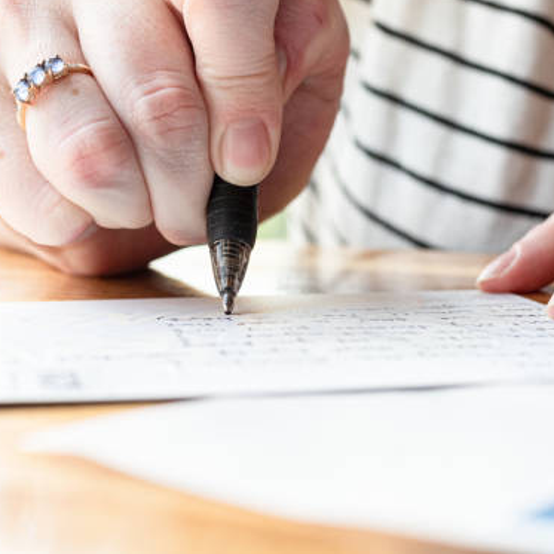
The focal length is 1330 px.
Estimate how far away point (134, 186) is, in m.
0.29
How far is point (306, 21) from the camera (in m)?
0.33
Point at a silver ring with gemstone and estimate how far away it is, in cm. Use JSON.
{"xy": [42, 82], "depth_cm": 28.8}
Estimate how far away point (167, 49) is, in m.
0.28
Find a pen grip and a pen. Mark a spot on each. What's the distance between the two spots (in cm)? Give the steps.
Pen grip: at (232, 213), depth ≈ 29.2 cm
Pen: at (230, 236), depth ≈ 28.8 cm
Difference in the image plane ≈ 0.5 cm
Depth difference = 29.2 - 28.8 = 0.4 cm
Distance = √(difference in the image plane² + depth difference²) = √(0.5² + 0.4²) = 0.6 cm
